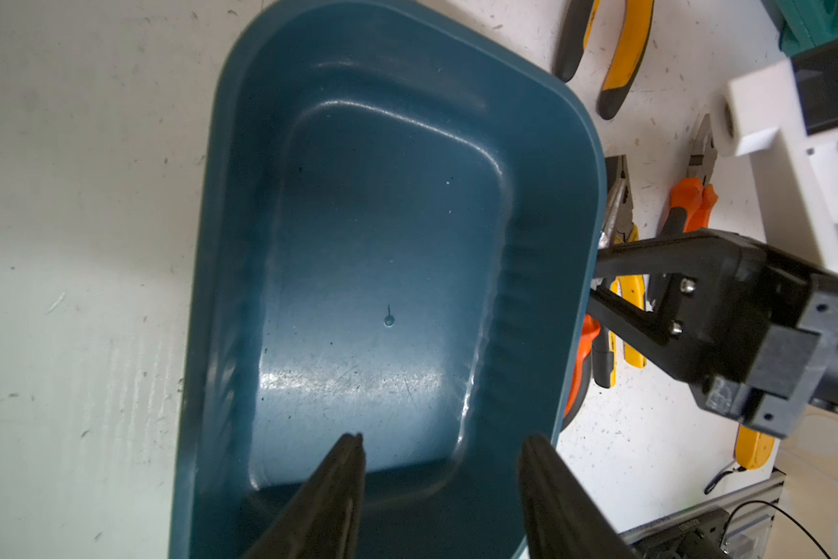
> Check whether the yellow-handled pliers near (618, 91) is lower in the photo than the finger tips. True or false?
false
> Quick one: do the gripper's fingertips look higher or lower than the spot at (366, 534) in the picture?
higher
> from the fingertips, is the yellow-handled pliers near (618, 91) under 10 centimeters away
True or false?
false
